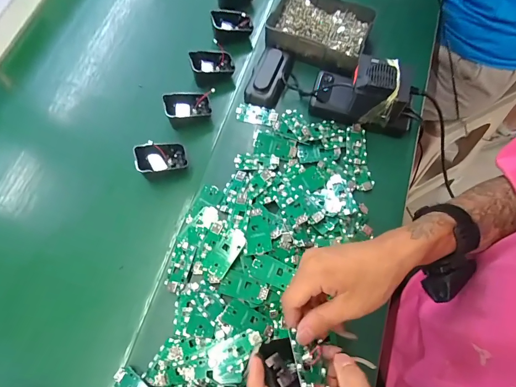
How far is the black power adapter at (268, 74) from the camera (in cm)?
52.3
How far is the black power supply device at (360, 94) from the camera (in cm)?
48.5
